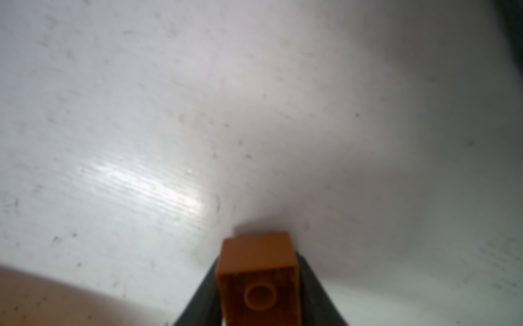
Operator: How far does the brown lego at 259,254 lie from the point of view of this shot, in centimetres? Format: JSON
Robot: {"answer_cm": 7.7}
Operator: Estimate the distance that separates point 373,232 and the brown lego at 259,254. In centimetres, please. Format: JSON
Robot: {"answer_cm": 6.2}
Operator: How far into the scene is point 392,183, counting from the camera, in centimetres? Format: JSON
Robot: {"answer_cm": 8.9}
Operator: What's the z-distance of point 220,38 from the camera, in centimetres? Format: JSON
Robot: {"answer_cm": 7.1}
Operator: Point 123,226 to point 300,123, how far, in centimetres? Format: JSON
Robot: {"answer_cm": 9.5}
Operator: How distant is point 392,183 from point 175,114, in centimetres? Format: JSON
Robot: {"answer_cm": 10.5}
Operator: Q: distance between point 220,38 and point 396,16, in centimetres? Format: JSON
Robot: {"answer_cm": 6.9}
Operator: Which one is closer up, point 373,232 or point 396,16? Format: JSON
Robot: {"answer": "point 396,16"}
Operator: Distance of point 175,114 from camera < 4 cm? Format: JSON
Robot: {"answer": false}
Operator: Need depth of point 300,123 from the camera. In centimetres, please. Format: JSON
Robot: {"answer_cm": 8.0}
